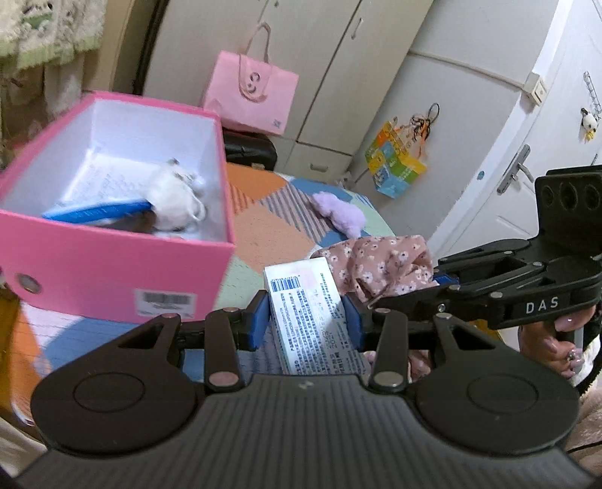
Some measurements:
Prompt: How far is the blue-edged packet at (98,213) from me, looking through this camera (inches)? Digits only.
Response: 8.6

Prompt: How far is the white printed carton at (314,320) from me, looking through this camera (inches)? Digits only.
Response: 5.5

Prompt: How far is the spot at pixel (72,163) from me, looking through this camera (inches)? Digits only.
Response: 10.8

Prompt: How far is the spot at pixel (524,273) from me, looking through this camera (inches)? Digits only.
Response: 5.3

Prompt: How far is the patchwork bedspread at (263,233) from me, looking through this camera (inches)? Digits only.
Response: 15.4

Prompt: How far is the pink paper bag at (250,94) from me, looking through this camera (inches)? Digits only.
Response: 35.5

